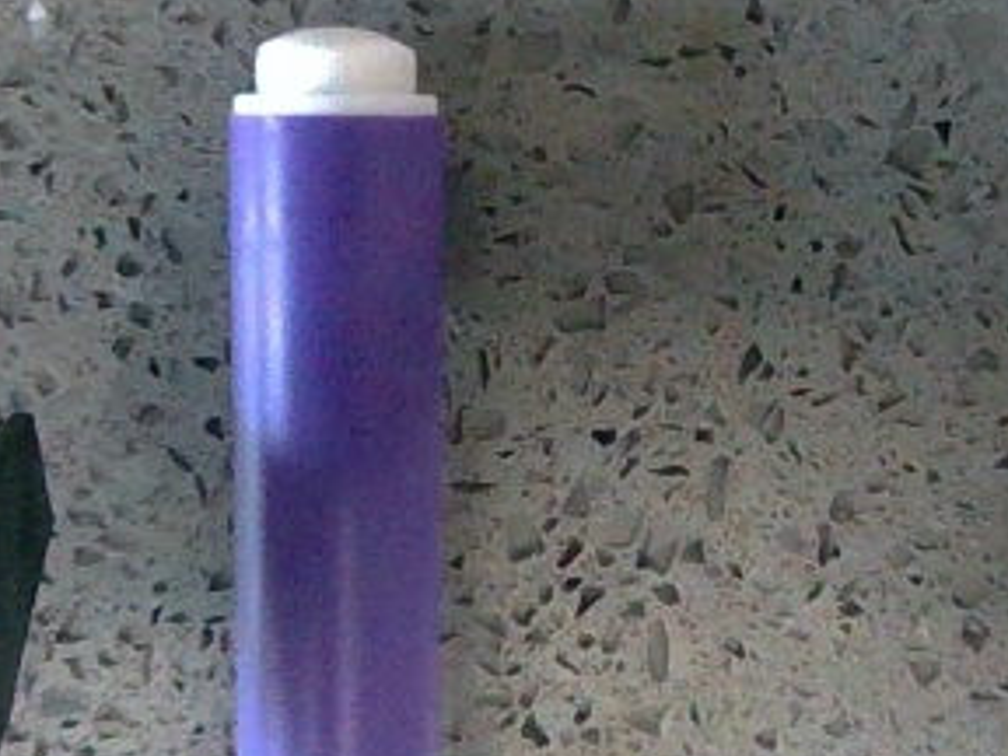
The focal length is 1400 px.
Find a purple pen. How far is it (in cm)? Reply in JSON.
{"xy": [334, 134], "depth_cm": 9.5}
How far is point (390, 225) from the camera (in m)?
0.098
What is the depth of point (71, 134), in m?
0.110
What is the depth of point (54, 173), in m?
0.110
